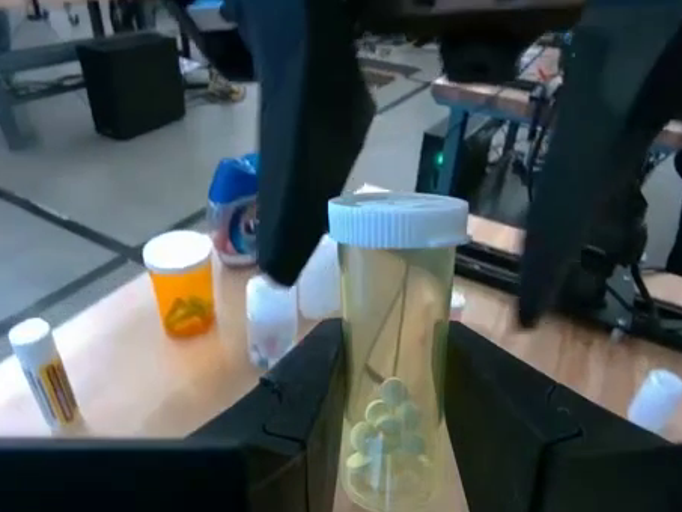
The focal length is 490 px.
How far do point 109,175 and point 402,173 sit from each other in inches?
66.48

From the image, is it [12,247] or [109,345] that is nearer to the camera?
[109,345]

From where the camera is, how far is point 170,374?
12.96 inches

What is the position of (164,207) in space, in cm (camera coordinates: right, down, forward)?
(-88.7, -24.7, 248.4)

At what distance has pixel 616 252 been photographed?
565mm

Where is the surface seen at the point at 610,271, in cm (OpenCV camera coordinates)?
(33.3, 1.9, 59.0)

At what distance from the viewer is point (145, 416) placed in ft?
0.988

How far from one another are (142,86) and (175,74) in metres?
0.281

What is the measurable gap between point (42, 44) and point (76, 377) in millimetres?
3384

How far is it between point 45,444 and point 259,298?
11.17 inches

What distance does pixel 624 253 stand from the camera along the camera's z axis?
0.564 m

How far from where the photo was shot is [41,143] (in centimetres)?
302.2

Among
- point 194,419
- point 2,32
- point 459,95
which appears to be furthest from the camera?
point 2,32

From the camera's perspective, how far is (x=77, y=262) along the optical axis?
81.25 inches

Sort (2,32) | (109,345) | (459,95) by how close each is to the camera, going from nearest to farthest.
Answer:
1. (109,345)
2. (459,95)
3. (2,32)

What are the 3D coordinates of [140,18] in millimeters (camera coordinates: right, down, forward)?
(-1428, -1693, 3509)

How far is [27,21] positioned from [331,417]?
147.16 inches

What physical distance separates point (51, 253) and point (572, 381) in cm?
217.2

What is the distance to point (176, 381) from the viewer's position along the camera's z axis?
0.324 meters

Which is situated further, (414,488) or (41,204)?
(41,204)

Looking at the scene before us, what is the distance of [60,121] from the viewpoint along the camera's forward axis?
333.5 centimetres

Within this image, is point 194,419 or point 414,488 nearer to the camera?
point 414,488

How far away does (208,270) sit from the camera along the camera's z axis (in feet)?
1.126
